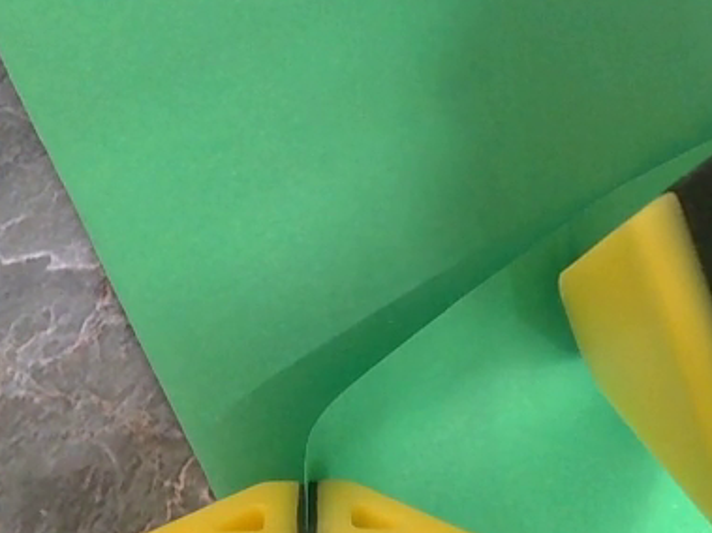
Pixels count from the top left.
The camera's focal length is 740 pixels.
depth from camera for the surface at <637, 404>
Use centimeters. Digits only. 8.2
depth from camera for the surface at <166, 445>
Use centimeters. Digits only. 9.4
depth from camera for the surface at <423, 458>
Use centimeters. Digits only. 9.8
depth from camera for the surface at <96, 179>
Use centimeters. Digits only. 9.3
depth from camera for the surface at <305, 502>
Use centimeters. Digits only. 8.5
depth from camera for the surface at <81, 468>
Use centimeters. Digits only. 9.2
